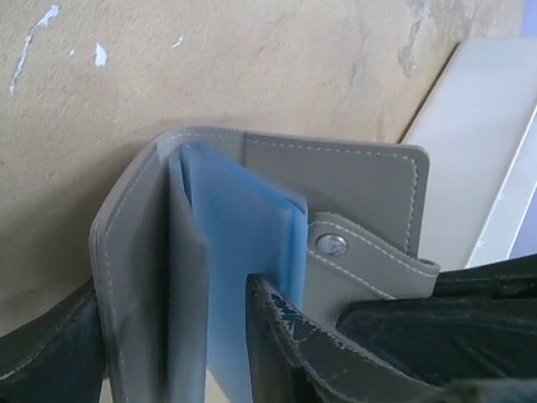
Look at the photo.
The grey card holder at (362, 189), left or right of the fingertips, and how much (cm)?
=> right 5.7
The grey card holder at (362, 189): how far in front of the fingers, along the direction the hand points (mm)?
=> 26
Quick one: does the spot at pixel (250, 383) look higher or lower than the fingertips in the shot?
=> lower
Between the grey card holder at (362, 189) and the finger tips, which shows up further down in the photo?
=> the finger tips
